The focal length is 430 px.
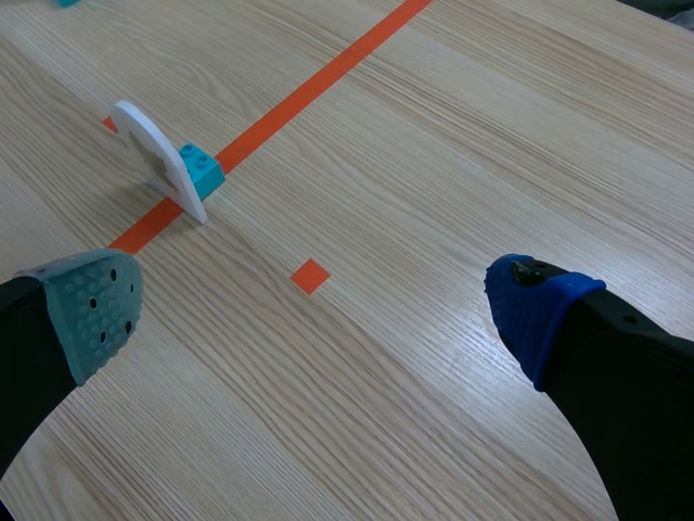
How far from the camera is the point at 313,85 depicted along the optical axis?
35.8 centimetres

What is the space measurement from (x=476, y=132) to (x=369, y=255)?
0.136 meters

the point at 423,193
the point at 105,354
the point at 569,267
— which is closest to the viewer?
the point at 105,354

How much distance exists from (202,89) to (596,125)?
1.068 feet

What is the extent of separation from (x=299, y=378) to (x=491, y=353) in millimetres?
118

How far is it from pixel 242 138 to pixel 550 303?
0.982ft

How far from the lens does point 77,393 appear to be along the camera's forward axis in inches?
10.01

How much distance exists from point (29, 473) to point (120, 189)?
19.2 cm

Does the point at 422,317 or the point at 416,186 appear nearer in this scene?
the point at 422,317

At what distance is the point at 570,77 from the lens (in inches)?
13.96

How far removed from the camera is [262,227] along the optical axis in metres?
0.301

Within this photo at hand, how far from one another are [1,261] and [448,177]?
324mm

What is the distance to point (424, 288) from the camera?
278mm

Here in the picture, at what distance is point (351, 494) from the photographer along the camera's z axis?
22.9 centimetres

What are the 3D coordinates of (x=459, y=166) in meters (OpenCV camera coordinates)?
(0.079, -0.069, 0.319)

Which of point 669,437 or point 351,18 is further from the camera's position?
point 351,18

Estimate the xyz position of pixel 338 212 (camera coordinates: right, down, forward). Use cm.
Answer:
(-1.1, -3.3, 30.4)

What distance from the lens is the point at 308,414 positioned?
247 mm

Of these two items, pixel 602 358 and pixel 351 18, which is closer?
pixel 602 358

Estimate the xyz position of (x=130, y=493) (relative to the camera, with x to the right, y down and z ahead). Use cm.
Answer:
(-12.3, 13.0, 23.1)

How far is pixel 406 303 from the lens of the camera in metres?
0.274

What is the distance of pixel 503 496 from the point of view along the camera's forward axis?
22.7 cm

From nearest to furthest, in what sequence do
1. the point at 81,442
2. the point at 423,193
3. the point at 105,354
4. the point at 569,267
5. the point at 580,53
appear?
the point at 105,354 < the point at 81,442 < the point at 569,267 < the point at 423,193 < the point at 580,53
